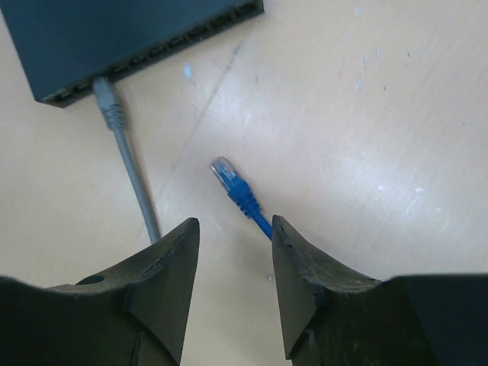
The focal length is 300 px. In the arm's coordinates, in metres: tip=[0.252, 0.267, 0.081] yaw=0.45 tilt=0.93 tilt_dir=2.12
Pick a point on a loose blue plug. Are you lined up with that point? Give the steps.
Loose blue plug: pixel (229, 178)
Spot straight below the gripper: (248, 217)
Offset right in the picture ≈ -0.011 m
Offset up in the picture ≈ 0.025 m
Picture right, in the arm's axes = (cos(yaw), sin(yaw)) = (cos(0.45), sin(0.45)) = (0.900, 0.435)
Picture up, in the arm's axes = (-sin(yaw), cos(yaw)) = (-0.435, 0.900)
Move = offset right × picture right + offset up × picture up = -0.011 × (0.900, 0.435) + 0.025 × (-0.435, 0.900) = (-0.021, 0.018) m
Goal = tip + move = (0.252, 0.267) + (-0.021, 0.018) = (0.231, 0.285) m
Distance to move = √((-0.021)² + 0.018²) = 0.028 m
Lined up (within 0.02 m)? 0.028 ≥ 0.02, so no
